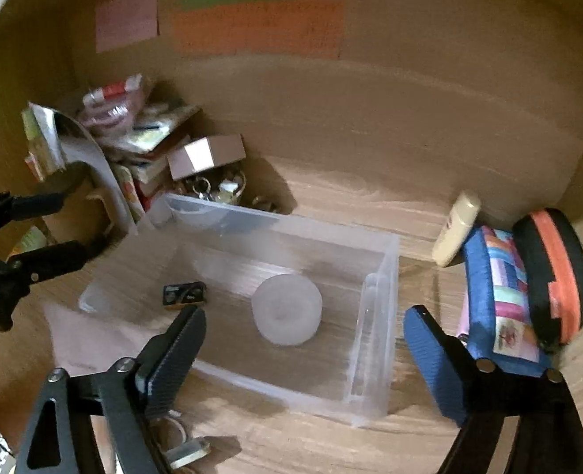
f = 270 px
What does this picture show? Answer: It shows a robot gripper's view of a light plastic container with a couple of items inside, surrounded by clutter on a wooden surface.
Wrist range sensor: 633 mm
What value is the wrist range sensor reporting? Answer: The wrist range sensor reports 633 mm.
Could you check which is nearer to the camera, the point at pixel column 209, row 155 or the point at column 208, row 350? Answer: the point at column 208, row 350
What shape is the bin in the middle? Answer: The bin is rectangular.
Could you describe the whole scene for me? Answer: A pale, open plastic bin sits on a wooden surface, holding a round whitish object and a small black item. Around it are assorted odds and ends, including a cream-coloured tube, a colourful packet and a black case with orange trim. Dark gripper fingers reach in from the bottom of the view.
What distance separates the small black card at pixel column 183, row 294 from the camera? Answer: 270mm or so.
